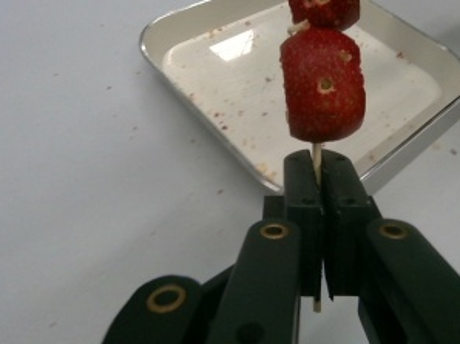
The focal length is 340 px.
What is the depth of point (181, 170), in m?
0.159
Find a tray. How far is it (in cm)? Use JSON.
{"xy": [210, 43], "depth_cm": 21.1}
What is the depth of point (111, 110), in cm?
17.6
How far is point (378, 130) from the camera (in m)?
0.181
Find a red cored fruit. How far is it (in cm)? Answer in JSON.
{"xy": [321, 60], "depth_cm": 7.9}
